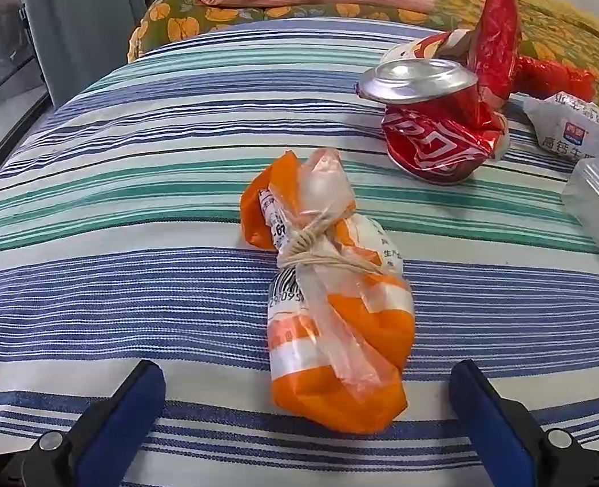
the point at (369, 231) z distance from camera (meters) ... 0.114
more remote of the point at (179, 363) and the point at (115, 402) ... point at (179, 363)
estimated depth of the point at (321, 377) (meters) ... 0.080
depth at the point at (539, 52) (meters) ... 0.410
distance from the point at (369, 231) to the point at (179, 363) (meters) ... 0.079
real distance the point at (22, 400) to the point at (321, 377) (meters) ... 0.122
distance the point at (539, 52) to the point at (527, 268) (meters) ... 0.513
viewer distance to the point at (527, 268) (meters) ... 0.139
